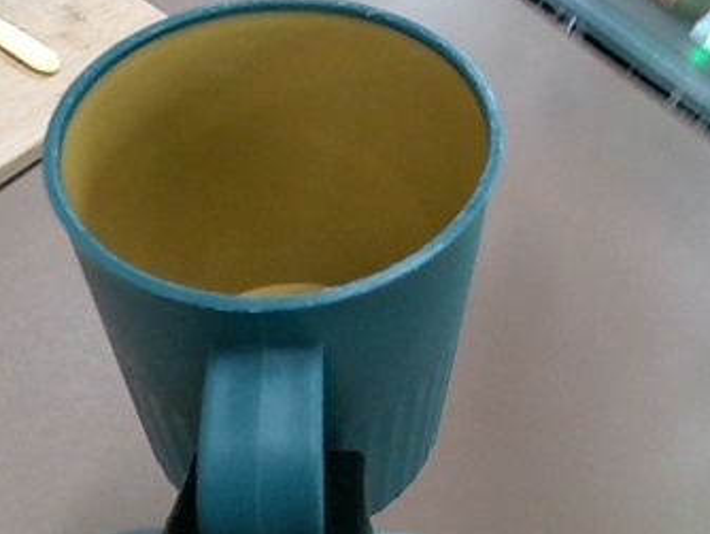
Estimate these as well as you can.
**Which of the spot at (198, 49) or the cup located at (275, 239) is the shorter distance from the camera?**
the spot at (198, 49)

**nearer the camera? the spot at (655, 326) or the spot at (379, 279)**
the spot at (379, 279)

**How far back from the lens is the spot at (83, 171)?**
about 147 millimeters

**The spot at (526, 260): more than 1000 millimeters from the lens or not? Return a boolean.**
false

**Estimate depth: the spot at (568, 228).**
about 744 millimeters

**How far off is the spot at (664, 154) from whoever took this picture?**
about 1132 millimeters

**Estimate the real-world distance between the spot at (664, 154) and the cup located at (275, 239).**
about 1032 millimeters

